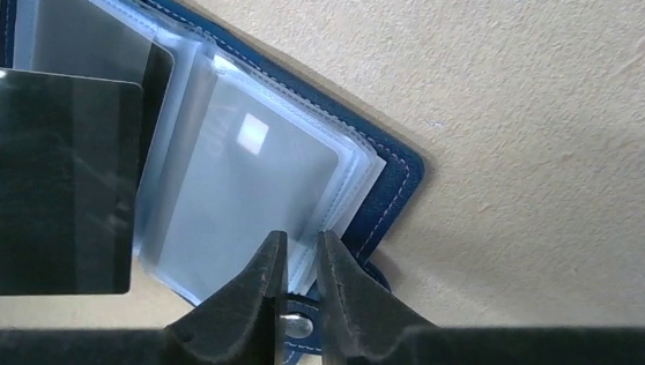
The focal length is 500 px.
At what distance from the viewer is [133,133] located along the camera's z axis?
158 millimetres

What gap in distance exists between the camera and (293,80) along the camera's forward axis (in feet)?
0.480

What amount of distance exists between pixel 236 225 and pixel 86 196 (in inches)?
1.99

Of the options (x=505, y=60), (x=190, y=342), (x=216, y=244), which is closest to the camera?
(x=190, y=342)

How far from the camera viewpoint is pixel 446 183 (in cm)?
14.1

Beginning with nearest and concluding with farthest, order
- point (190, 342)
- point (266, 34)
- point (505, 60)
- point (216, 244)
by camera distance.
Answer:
point (190, 342), point (505, 60), point (266, 34), point (216, 244)

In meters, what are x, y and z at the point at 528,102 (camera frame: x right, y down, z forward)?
(0.050, -0.020, 0.125)

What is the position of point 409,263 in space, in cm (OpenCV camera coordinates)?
(2.7, 2.5, 15.6)

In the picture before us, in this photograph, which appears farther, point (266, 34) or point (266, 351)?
point (266, 34)

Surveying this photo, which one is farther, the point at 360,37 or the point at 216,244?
the point at 216,244

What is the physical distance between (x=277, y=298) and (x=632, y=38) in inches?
3.79

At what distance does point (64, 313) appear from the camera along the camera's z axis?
0.831 feet

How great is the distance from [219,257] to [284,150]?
5.0 cm

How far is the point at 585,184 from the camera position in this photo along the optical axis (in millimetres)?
127

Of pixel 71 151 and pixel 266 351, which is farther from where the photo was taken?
pixel 71 151

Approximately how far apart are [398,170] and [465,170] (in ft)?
0.059

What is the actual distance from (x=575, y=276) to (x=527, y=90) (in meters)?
0.053

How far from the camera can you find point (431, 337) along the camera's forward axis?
0.034 metres

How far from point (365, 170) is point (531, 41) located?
5.2cm

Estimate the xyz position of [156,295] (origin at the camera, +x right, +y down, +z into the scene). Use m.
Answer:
(-0.072, 0.049, 0.216)

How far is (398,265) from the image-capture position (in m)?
0.158

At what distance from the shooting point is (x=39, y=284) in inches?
6.77

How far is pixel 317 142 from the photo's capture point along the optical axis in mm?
144
